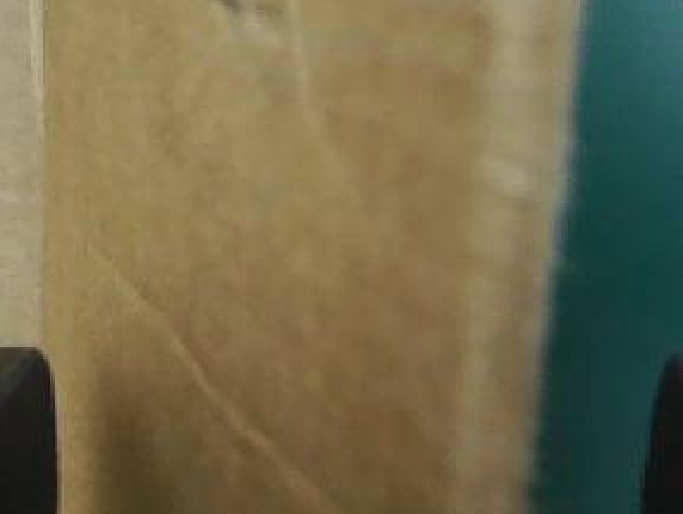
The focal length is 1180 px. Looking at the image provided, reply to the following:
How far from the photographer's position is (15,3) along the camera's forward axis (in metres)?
0.177

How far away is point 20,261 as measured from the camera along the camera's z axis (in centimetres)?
19.0

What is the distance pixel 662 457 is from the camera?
0.389 feet

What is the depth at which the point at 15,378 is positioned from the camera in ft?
0.361
